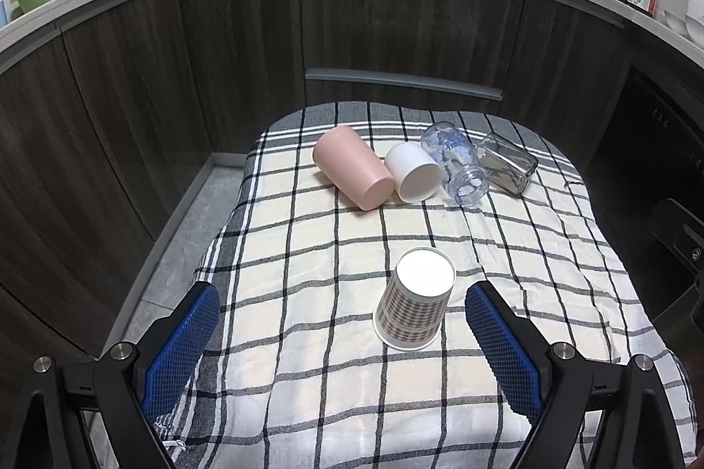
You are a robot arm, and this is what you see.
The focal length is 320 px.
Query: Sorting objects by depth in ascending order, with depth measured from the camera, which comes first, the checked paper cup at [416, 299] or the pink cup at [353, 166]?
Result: The checked paper cup
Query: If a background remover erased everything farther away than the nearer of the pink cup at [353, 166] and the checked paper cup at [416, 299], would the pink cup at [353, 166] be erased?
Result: Yes
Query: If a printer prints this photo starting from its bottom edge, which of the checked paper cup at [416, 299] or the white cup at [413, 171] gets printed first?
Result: The checked paper cup
